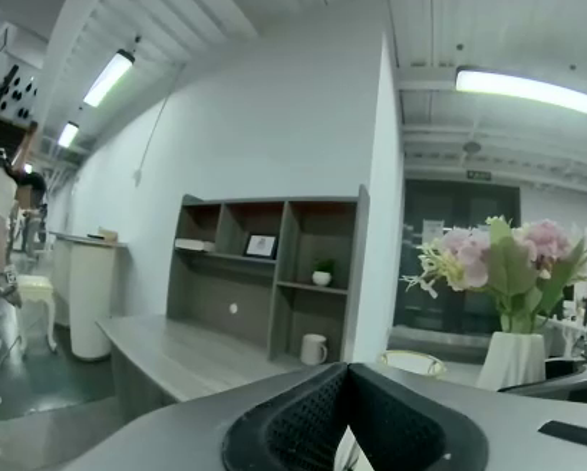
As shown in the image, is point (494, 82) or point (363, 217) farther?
point (494, 82)

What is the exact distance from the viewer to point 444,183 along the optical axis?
261.5 cm

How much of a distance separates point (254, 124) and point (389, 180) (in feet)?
2.703

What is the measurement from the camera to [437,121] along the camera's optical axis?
6.493 ft

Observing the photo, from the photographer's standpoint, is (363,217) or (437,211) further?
(437,211)

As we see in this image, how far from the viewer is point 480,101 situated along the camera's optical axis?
4.941ft

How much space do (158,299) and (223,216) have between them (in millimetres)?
832

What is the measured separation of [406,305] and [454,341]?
901 millimetres

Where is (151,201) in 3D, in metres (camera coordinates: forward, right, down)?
(1.512, -1.040, -0.256)

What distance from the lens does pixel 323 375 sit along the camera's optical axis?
0.291 ft

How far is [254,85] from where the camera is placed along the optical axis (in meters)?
1.206

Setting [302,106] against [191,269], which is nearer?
[302,106]

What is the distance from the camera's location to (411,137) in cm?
214.8

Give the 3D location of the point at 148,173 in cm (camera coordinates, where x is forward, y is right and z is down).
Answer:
(163.7, -116.9, -50.7)

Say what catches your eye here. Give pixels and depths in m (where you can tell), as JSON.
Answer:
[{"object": "mug", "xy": [315, 348], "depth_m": 0.649}, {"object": "grey table", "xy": [187, 353], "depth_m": 0.652}, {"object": "vase", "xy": [517, 356]}]

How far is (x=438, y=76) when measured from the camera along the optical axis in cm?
135.8

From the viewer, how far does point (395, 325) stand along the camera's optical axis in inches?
109.44

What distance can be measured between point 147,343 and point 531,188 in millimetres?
4081
